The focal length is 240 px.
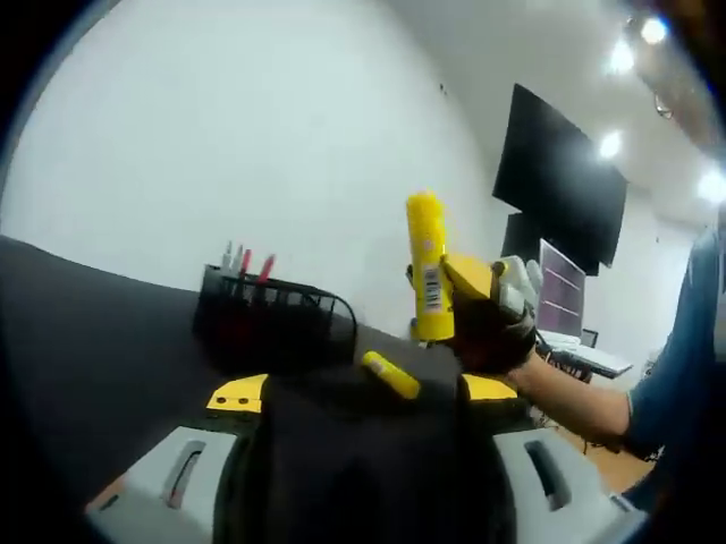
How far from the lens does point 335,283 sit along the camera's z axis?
86.6 cm

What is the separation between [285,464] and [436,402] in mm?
226

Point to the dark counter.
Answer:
(91, 340)

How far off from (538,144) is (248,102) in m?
0.777

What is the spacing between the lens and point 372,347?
510 mm

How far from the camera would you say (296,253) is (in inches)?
28.26

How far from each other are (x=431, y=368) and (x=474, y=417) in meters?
0.400

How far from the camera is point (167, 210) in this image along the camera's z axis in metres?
0.393

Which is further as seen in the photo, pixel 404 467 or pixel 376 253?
pixel 376 253

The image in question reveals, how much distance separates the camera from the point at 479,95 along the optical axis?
150.3cm

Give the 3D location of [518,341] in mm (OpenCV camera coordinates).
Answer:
(163, 76, 215)

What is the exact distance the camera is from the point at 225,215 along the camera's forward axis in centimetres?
51.9

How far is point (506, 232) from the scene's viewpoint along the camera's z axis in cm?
122.3

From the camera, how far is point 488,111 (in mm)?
1547

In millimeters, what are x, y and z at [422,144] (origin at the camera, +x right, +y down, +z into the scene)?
(283, -665, 1107)

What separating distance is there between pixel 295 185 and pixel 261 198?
119 millimetres

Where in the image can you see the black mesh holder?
(273, 311)

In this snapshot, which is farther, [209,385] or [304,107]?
[304,107]

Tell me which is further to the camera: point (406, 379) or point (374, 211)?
point (374, 211)
